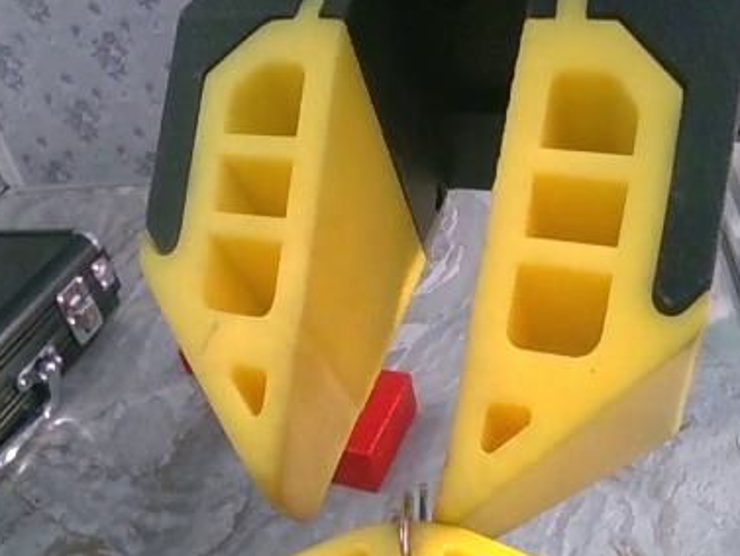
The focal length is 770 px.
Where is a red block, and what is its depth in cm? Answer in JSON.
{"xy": [387, 415], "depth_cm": 39.8}
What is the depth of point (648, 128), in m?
0.087
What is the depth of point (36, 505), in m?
0.421
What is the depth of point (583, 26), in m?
0.091
